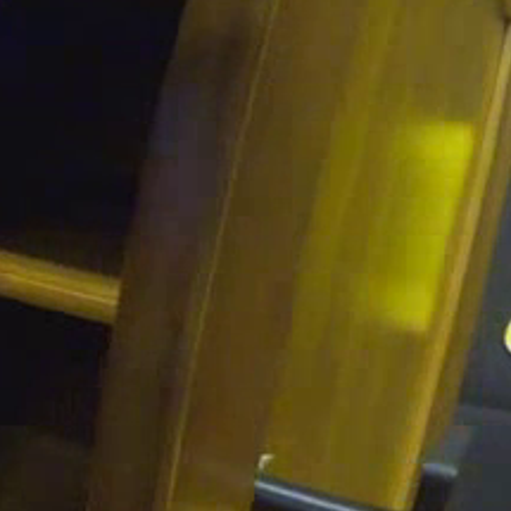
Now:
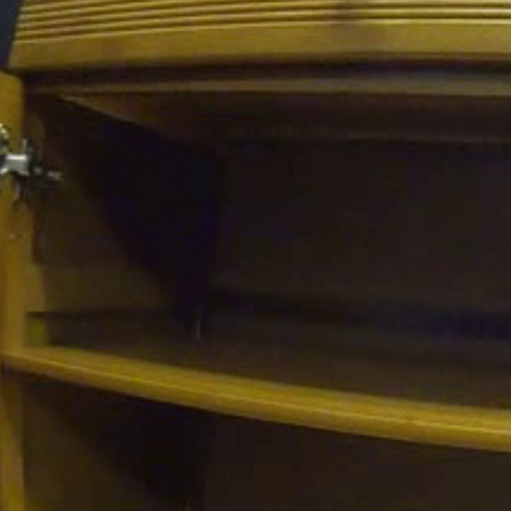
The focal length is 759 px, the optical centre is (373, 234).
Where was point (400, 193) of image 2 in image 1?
[106, 66]
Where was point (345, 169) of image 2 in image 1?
[57, 37]
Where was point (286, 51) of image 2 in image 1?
out of view
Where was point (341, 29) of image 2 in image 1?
out of view
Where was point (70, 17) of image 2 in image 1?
out of view
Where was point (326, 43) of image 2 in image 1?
out of view
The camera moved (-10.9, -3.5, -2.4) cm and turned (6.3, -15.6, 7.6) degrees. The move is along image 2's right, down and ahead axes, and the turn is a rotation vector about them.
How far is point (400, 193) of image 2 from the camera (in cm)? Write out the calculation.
Same point in image 1: (106, 66)
Lens distortion: too large to triangulate
Depth by eye: about 78.3 cm
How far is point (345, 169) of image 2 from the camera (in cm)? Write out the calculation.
Same point in image 1: (57, 37)
Lens distortion: too large to triangulate
Depth by eye: about 79.8 cm
